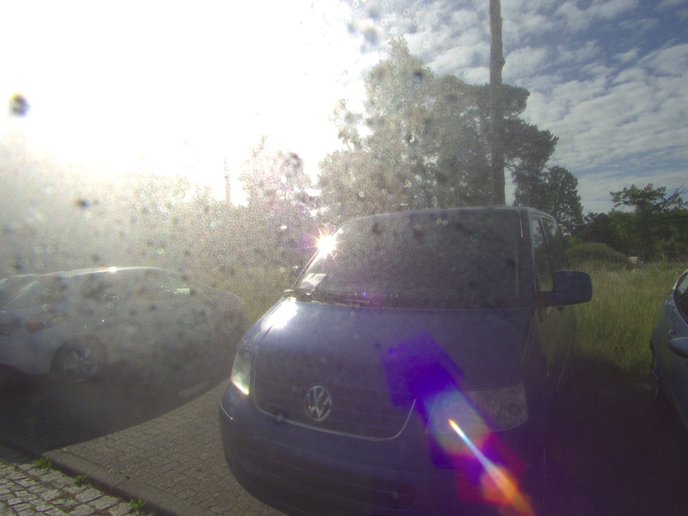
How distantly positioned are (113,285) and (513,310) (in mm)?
5457

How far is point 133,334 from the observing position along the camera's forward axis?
5967 millimetres

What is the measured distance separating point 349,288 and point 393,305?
43cm

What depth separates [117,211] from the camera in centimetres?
3368

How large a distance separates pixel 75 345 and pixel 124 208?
33.0 m

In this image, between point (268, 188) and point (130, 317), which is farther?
point (268, 188)

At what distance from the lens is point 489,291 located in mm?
2472

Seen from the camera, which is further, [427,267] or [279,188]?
[279,188]

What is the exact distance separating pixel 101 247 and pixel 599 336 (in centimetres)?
3962

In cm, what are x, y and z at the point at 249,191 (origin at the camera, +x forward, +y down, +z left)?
(6331, -952, 1410)

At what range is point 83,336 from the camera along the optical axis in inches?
221

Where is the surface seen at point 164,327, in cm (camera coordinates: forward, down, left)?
(637, 101, 271)

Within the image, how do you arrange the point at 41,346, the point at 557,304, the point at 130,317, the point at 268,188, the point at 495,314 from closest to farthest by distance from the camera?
the point at 495,314
the point at 557,304
the point at 41,346
the point at 130,317
the point at 268,188

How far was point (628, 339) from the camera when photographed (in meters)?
5.71

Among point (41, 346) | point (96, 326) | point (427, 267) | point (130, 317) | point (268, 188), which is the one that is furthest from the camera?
point (268, 188)

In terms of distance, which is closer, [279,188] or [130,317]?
[130,317]

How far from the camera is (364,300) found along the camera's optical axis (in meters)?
2.55

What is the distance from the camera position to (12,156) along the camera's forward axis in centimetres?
2168

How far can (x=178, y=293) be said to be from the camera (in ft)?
22.7

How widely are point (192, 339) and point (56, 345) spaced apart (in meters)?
2.01

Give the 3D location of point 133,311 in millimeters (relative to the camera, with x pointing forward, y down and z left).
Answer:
(5950, 735, 2976)

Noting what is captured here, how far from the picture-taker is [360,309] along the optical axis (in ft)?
8.25

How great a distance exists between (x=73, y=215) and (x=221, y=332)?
1824 cm
